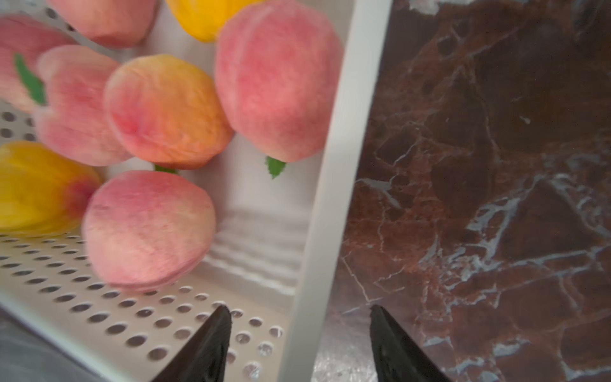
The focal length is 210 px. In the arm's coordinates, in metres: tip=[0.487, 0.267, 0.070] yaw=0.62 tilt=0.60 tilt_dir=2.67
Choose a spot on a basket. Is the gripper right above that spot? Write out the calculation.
Basket: at (266, 269)
Spot straight below the gripper: (299, 315)
Offset right in the image ≈ -0.041 m
Offset up in the image ≈ 0.002 m
Image right, in the arm's axes = (cos(yaw), sin(yaw)) = (cos(0.62), sin(0.62)) = (0.814, 0.581)
Image up, in the arm's axes = (-sin(yaw), cos(yaw)) = (-0.581, 0.814)
Move = offset right × image right + offset up × image up = -0.041 × (0.814, 0.581) + 0.002 × (-0.581, 0.814) = (-0.035, -0.022) m
New position = tip + move = (0.487, 0.267) + (-0.035, -0.022) = (0.452, 0.245) m
Distance to move = √((-0.035)² + (-0.022)²) = 0.041 m
Lined up (within 0.02 m)? 0.041 ≥ 0.02, so no
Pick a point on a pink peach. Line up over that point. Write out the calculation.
Pink peach: at (73, 129)
Spot straight below the gripper: (299, 315)
Offset right in the image ≈ -0.151 m
Offset up in the image ≈ 0.091 m
Image right, in the arm's axes = (cos(yaw), sin(yaw)) = (cos(0.62), sin(0.62)) = (0.814, 0.581)
Image up, in the arm's axes = (-sin(yaw), cos(yaw)) = (-0.581, 0.814)
Move = offset right × image right + offset up × image up = -0.151 × (0.814, 0.581) + 0.091 × (-0.581, 0.814) = (-0.176, -0.014) m
New position = tip + move = (0.487, 0.267) + (-0.176, -0.014) = (0.311, 0.253) m
Distance to move = √((-0.176)² + (-0.014)²) = 0.177 m
Lined up to begin with (within 0.02 m)? 0.177 ≥ 0.02, so no
